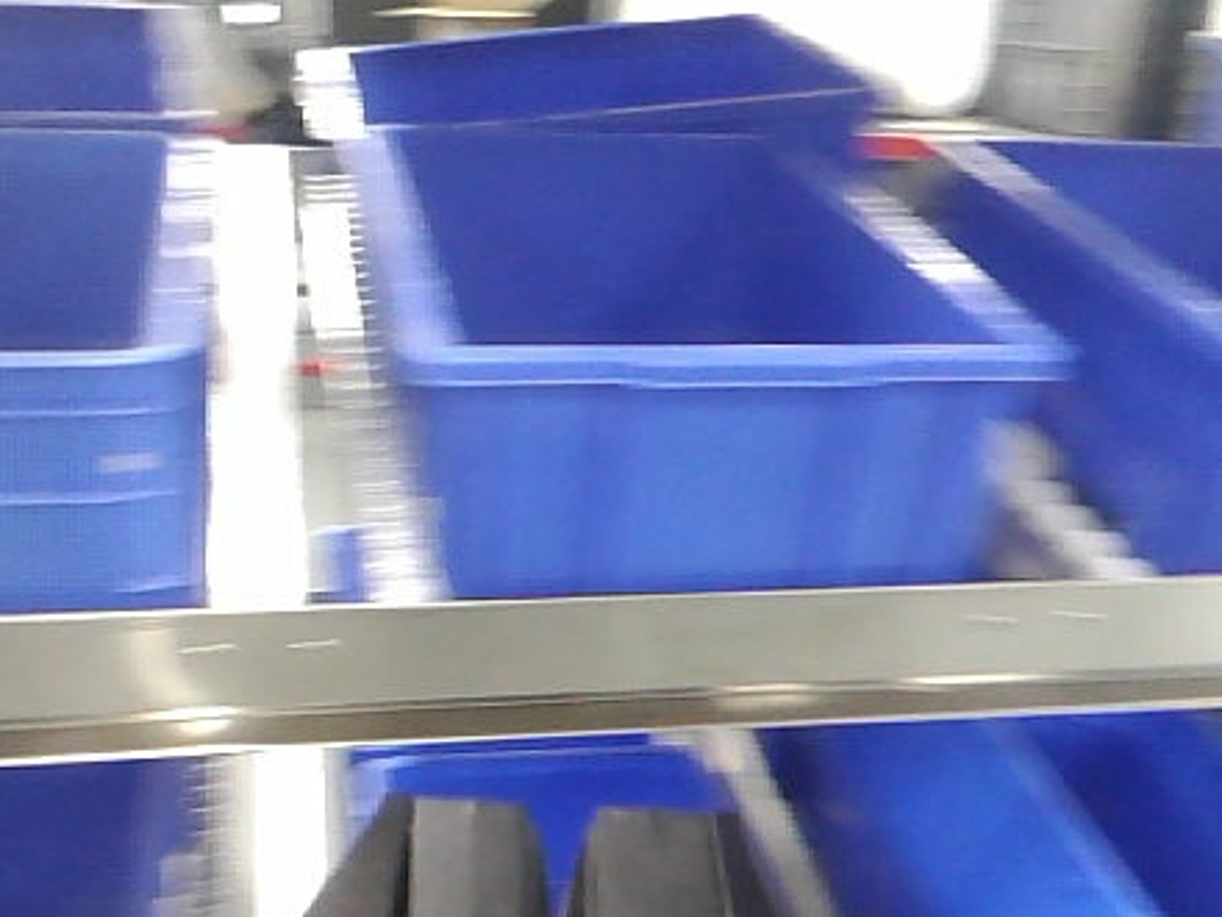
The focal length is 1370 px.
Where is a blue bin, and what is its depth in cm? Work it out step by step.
Position in the image: (692, 368)
Endpoints: (394, 365), (1054, 343)
Span in pixels = √((1054 − 394)² + (365 − 343)²) = 660 px
True span ≈ 36.3 cm
Depth = focal length × true span / span in pixels = 1370 × 36.3 / 660 = 75.3 cm
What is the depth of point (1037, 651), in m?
0.814
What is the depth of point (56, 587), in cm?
70.8
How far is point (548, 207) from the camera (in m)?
1.098
